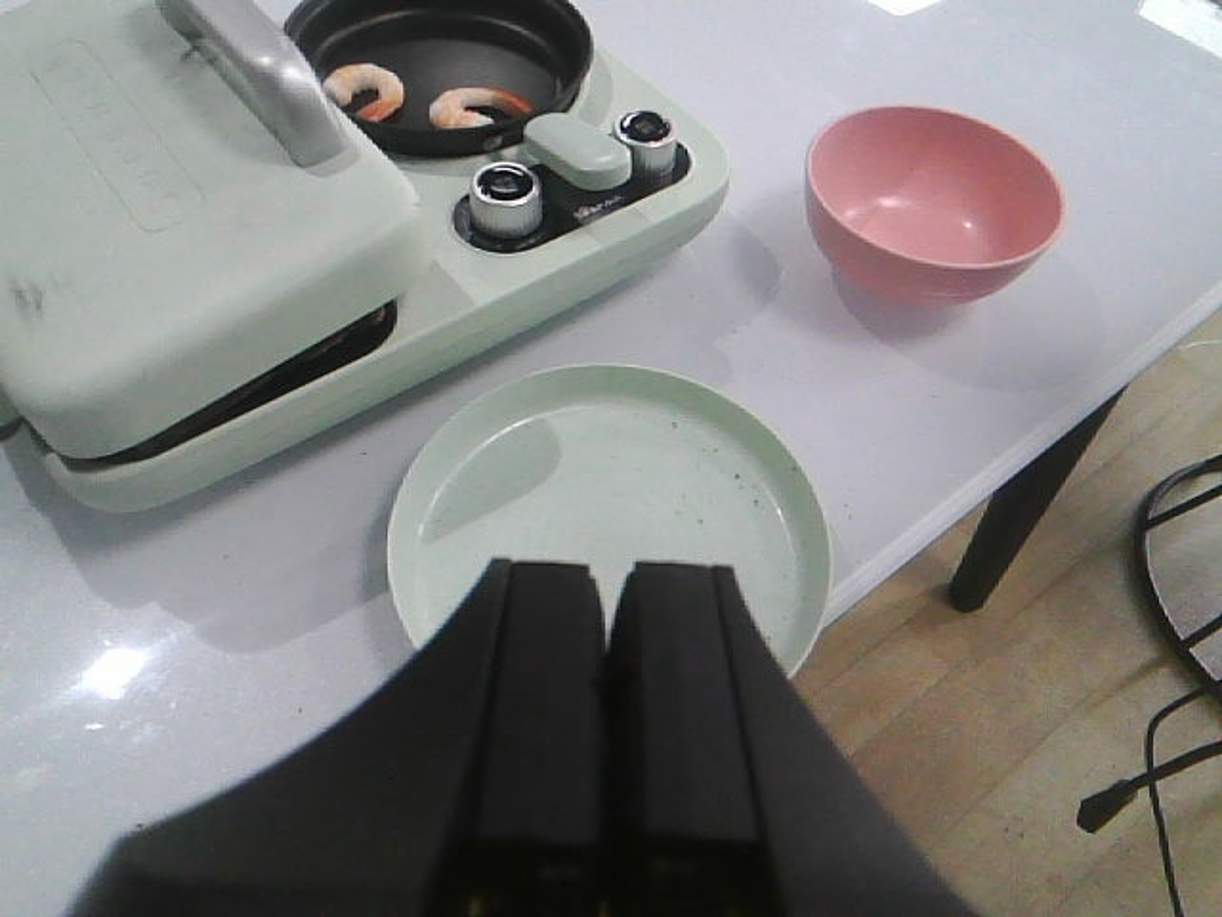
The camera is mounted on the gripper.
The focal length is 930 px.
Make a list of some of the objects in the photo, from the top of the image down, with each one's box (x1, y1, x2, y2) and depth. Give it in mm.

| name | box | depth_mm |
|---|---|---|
| black frying pan | [284, 0, 592, 157] | 546 |
| shrimp | [323, 63, 405, 122] | 503 |
| shrimp | [430, 88, 533, 128] | 496 |
| pink bowl | [806, 107, 1064, 304] | 552 |
| light green plate | [388, 365, 831, 674] | 430 |

